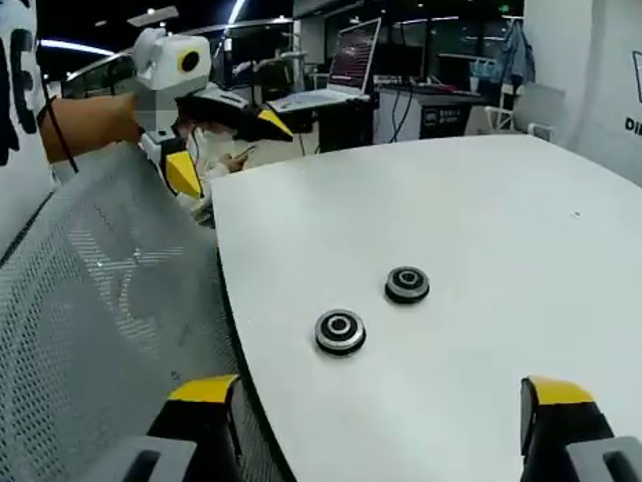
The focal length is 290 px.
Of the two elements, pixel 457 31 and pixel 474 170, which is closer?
pixel 474 170

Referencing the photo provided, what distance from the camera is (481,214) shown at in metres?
0.422

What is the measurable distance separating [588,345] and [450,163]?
20.42 inches

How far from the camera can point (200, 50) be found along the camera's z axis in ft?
0.785

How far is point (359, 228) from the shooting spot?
40.0 centimetres

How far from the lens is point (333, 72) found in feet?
2.759

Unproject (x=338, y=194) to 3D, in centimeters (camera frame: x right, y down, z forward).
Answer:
(3.0, -8.0, 49.3)

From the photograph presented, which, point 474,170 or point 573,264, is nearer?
point 573,264

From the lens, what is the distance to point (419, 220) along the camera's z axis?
0.412 m

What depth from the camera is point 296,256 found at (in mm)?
358

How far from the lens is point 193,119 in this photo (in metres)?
0.293

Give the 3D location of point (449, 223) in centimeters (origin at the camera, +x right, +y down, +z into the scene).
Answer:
(18.9, -2.7, 40.3)

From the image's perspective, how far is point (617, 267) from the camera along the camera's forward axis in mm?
281

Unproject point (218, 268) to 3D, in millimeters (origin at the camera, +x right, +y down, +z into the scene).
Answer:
(-133, 35, 361)

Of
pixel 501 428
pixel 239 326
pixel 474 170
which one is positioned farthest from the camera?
pixel 474 170

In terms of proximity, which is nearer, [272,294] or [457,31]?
[272,294]

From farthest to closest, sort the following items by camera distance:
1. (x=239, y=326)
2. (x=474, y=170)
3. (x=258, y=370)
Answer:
(x=474, y=170), (x=239, y=326), (x=258, y=370)

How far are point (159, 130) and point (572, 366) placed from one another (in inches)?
18.32

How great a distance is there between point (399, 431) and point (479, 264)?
233 millimetres

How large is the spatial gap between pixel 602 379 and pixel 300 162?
65.1cm

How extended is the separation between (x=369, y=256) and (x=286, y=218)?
5.80 inches

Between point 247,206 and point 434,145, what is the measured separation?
0.552m

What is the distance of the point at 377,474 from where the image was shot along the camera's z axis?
15.0cm
